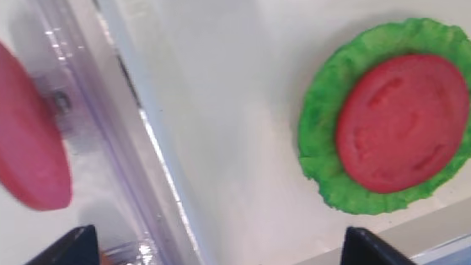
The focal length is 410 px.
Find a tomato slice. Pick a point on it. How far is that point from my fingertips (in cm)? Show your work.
Where the fingertips would meet: pixel (221, 242), depth ≈ 12.1 cm
Tomato slice: pixel (403, 120), depth ≈ 23.7 cm
Forward = object depth - fingertip depth = 23.7 - 12.1 = 11.6 cm
Right of the fingertips ≈ 10.5 cm
Down from the fingertips ≈ -4.4 cm
Total distance = sqrt(forward^2 + right^2 + down^2) = sqrt(11.6^2 + 10.5^2 + (-4.4)^2) = 16.3 cm
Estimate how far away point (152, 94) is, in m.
0.236
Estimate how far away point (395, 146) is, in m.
0.243
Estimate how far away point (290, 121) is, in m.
0.258
